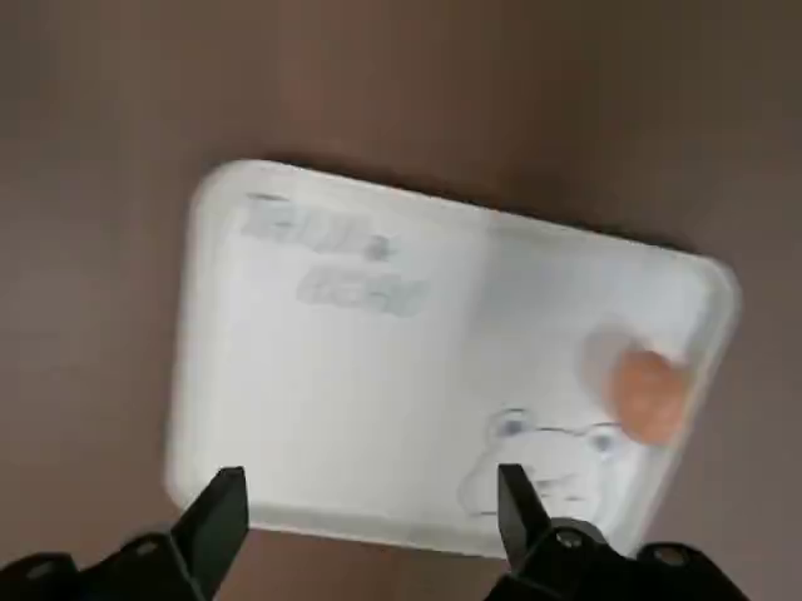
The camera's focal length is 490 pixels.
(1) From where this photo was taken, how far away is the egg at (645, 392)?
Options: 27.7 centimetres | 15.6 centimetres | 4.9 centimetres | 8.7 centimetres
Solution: 27.7 centimetres
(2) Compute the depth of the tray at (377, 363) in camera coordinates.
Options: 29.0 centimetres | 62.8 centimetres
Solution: 29.0 centimetres
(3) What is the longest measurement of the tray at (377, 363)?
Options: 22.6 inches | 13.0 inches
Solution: 13.0 inches
